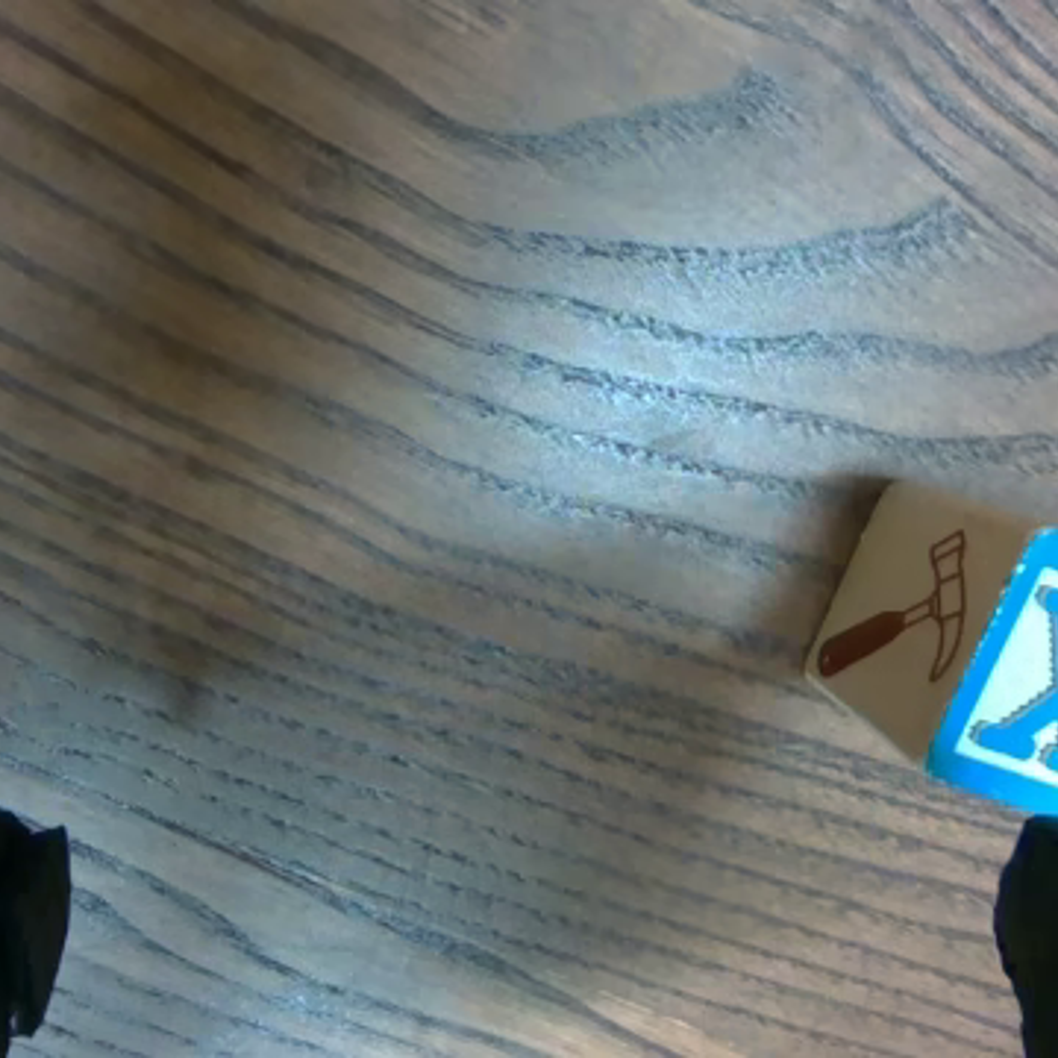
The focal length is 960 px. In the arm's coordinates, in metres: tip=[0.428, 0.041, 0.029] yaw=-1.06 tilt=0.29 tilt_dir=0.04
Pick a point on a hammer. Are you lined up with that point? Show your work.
Hammer: at (862, 642)
Spot straight below the gripper: (454, 726)
Offset right in the picture ≈ 0.053 m
Offset up in the picture ≈ 0.014 m
Picture right, in the arm's axes = (cos(yaw), sin(yaw)) = (cos(-1.06), sin(-1.06)) = (0.489, -0.872)
Picture up, in the arm's axes = (-sin(yaw), cos(yaw)) = (0.872, 0.489)
Move = offset right * picture right + offset up * picture up = 0.053 * (0.489, -0.872) + 0.014 * (0.872, 0.489) = (0.038, -0.039) m
Target = tip + move = (0.428, 0.041) + (0.038, -0.039) = (0.466, 0.002) m
Distance to move = sqrt(0.038^2 + (-0.039)^2) = 0.054 m
Lined up (within 0.02 m)? 0.054 >= 0.02, so no
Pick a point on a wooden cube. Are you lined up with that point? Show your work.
Wooden cube: at (1018, 648)
Spot straight below the gripper: (454, 726)
Offset right in the picture ≈ 0.060 m
Offset up in the picture ≈ 0.019 m
Picture right, in the arm's axes = (cos(yaw), sin(yaw)) = (cos(-1.06), sin(-1.06)) = (0.489, -0.872)
Picture up, in the arm's axes = (-sin(yaw), cos(yaw)) = (0.872, 0.489)
Move = offset right * picture right + offset up * picture up = 0.060 * (0.489, -0.872) + 0.019 * (0.872, 0.489) = (0.046, -0.043) m
Target = tip + move = (0.428, 0.041) + (0.046, -0.043) = (0.474, -0.002) m
Distance to move = sqrt(0.046^2 + (-0.043)^2) = 0.063 m
Lined up (within 0.02 m)? 0.063 >= 0.02, so no
